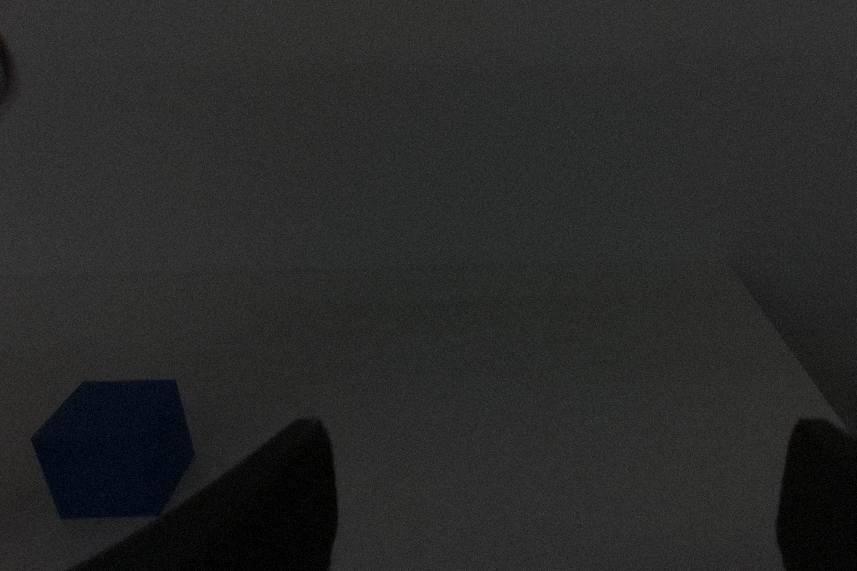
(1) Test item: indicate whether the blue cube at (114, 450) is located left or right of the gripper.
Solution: Left.
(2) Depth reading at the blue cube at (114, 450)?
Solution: 353 mm.
